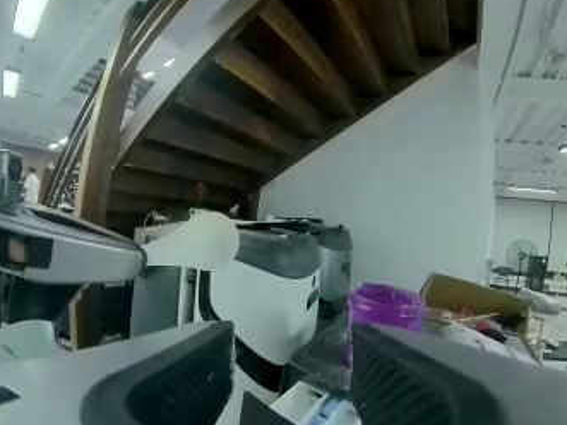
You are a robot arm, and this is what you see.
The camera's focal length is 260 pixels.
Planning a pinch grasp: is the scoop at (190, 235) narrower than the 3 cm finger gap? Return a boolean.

False

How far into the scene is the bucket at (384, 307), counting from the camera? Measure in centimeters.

46 cm.

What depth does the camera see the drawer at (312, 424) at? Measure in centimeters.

39 cm.

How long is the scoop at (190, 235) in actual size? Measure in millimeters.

65 mm.

